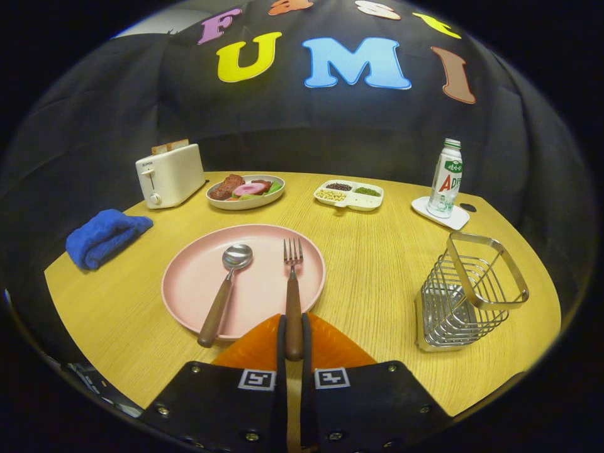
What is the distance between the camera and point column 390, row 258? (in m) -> 0.301
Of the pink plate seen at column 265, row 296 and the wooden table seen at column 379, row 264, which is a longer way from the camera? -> wooden table
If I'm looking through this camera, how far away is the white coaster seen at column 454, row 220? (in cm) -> 38.8
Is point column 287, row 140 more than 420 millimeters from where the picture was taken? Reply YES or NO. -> YES
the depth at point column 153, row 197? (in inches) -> 18.0
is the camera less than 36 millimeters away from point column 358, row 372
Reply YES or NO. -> NO
